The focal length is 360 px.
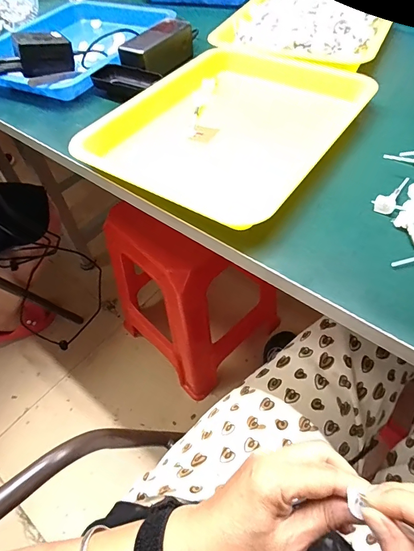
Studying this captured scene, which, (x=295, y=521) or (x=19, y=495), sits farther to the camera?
(x=19, y=495)

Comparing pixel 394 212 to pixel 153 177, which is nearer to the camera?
pixel 394 212

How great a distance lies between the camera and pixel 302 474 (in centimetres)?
24.3

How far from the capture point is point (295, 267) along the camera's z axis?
0.33 m

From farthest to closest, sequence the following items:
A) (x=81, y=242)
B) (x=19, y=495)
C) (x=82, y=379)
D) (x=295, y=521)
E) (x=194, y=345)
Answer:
(x=81, y=242), (x=82, y=379), (x=194, y=345), (x=19, y=495), (x=295, y=521)

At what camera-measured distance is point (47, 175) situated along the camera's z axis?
3.464 ft

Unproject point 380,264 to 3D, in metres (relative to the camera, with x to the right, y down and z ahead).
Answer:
(0.153, -0.010, 0.322)

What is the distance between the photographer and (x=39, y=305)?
3.679 feet

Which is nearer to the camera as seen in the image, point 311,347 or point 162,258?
point 311,347

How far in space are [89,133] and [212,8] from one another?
0.54 m

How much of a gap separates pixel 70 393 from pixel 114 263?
43.7cm

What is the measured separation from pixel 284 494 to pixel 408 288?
19.1 cm

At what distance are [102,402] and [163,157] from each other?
0.80m

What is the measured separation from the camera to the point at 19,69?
56.7cm

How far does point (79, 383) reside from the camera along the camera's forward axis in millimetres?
1054

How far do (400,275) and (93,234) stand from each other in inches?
44.38

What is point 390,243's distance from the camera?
0.34m

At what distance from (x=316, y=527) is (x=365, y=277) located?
193 millimetres

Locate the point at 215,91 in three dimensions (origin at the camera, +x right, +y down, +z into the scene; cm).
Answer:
(1.2, -26.6, 52.5)

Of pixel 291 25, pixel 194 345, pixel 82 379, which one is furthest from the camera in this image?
pixel 82 379

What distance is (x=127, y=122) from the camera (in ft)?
1.51

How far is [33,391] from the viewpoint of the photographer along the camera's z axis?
1050 mm

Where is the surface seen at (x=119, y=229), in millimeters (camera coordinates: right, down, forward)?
(-185, -98, 769)
